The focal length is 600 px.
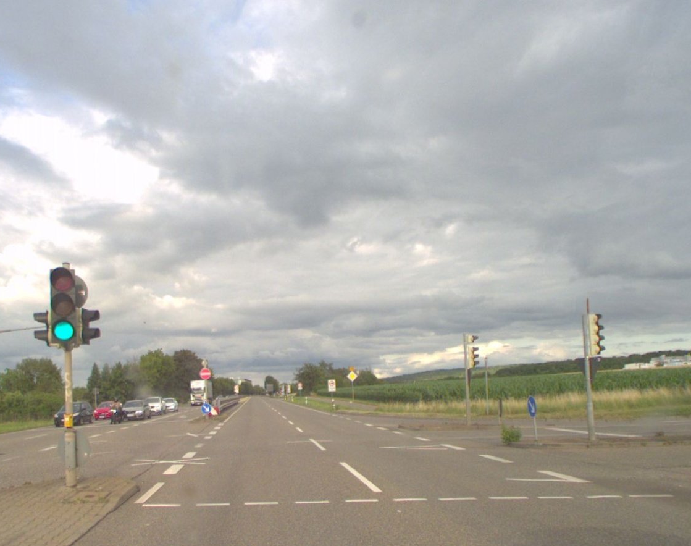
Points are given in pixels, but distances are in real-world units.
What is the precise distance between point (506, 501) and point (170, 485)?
5.16 m

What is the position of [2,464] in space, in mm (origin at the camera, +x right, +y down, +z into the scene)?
(-8575, 4603, 13289)

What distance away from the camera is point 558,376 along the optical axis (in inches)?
2241

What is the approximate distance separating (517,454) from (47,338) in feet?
36.3

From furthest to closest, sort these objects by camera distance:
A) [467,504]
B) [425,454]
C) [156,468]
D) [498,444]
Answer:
[498,444] > [425,454] > [156,468] > [467,504]

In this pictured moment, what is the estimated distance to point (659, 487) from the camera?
385 inches

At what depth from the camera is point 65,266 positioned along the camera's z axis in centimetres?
901

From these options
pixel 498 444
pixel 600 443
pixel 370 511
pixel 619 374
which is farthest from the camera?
pixel 619 374

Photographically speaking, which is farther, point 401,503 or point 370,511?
point 401,503

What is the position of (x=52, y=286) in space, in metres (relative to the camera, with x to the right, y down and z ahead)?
(-4.41, 0.15, 8.53)

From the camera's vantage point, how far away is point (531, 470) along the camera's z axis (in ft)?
37.9

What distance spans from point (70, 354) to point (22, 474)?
446 cm

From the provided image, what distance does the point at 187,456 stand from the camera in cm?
1402

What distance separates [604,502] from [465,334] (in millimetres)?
17127

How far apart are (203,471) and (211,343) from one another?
22.1m

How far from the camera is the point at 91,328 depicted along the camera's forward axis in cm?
890

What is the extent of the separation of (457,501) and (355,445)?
920 centimetres

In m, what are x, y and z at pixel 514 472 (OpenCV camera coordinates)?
(3.07, 3.67, 11.32)

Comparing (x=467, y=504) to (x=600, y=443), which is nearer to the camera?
(x=467, y=504)

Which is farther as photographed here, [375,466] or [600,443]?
[600,443]

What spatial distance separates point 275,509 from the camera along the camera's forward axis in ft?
24.4

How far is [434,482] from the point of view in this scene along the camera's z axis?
9822 mm

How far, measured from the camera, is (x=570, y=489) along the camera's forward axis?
952cm
